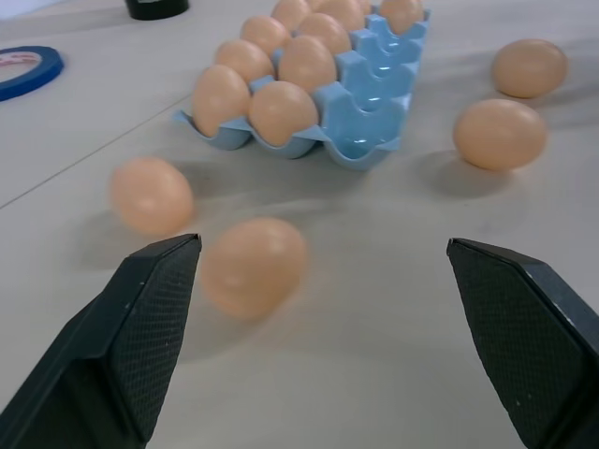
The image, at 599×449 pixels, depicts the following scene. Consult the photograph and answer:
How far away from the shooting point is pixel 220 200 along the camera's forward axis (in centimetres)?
21.3

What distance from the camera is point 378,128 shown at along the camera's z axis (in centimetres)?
22.9

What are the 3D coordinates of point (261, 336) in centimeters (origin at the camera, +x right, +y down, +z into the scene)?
(-1.4, 4.3, 14.3)

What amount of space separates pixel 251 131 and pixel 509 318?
0.18m

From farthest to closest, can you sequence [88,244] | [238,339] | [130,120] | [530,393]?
[130,120] → [88,244] → [238,339] → [530,393]

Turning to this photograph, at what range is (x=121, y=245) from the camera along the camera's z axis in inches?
7.63

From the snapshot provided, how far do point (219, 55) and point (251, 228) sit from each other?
16.0 cm

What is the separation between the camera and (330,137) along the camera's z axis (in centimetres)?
22.8

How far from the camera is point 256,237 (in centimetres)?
15.3

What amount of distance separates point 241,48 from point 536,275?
24.3 cm

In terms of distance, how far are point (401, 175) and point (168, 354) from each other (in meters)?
0.17

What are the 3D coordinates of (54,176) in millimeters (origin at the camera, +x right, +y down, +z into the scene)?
(-164, -33, 248)

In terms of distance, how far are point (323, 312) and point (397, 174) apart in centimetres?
10.5

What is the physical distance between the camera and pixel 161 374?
7.4cm

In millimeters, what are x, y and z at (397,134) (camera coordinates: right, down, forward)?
(57, -52, 210)

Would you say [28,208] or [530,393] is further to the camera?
[28,208]

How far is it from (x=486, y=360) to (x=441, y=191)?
13.5cm

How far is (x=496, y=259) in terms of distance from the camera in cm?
8.0

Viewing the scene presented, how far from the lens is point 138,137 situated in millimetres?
275

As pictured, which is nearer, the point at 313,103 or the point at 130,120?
the point at 313,103

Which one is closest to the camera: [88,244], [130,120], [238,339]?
[238,339]

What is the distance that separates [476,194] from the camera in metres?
0.20

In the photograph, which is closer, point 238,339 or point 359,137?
point 238,339
